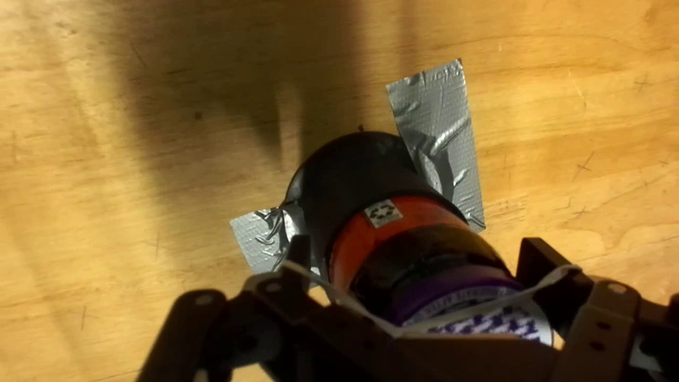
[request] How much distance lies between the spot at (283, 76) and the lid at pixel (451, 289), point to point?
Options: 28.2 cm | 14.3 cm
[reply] 14.3 cm
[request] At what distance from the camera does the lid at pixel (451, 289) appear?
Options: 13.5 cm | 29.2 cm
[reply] 13.5 cm
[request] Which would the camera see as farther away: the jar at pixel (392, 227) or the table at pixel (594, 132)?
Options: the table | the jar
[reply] the table
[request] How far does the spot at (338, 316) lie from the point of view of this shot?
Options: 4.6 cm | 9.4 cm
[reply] 9.4 cm
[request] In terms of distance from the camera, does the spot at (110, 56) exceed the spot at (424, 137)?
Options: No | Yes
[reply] No
